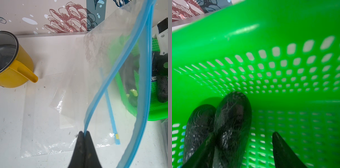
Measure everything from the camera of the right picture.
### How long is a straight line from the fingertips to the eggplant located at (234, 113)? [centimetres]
2.8 cm.

